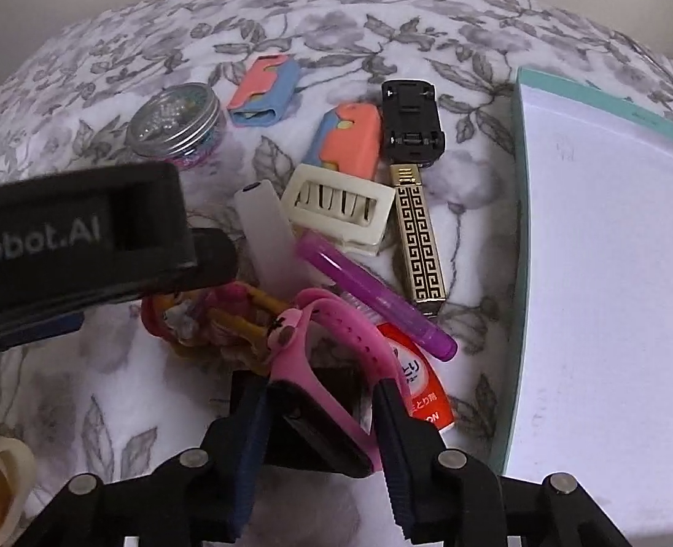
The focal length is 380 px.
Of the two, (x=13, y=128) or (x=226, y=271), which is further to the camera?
(x=13, y=128)

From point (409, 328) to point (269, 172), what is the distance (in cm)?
13.5

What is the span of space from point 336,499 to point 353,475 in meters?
0.04

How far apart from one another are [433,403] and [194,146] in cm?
20.7

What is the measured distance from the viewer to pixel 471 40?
282 millimetres

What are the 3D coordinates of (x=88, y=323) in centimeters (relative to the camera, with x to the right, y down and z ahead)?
(-15.1, 3.0, 19.3)

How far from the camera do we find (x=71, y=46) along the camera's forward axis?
450mm

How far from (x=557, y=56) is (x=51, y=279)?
397 mm

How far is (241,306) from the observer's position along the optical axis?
0.14 m

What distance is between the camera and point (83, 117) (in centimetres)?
29.6

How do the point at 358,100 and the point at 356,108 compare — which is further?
the point at 358,100

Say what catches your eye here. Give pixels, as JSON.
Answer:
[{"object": "glossy pink rubbery watch strap", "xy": [311, 347]}]

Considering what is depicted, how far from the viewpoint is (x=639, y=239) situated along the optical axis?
0.18 meters

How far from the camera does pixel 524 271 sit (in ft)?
0.51

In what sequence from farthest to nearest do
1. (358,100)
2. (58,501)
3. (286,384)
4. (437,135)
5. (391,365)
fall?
(358,100) > (437,135) > (391,365) > (286,384) > (58,501)

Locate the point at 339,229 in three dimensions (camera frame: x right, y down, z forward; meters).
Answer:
(0.002, -0.020, 0.170)

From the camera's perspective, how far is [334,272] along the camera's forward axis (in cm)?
14.7

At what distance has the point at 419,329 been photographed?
0.15 m
